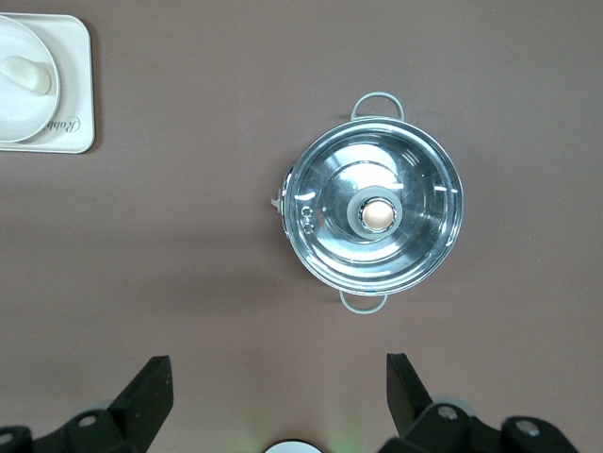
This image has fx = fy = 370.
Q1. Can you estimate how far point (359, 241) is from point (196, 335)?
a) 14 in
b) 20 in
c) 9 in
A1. a

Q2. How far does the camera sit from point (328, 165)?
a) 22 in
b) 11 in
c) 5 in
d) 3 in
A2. a

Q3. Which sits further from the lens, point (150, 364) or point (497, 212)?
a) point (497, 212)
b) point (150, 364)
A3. a

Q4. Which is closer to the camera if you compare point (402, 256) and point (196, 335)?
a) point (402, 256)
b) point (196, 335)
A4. a

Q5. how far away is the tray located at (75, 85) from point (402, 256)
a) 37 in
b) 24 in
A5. b

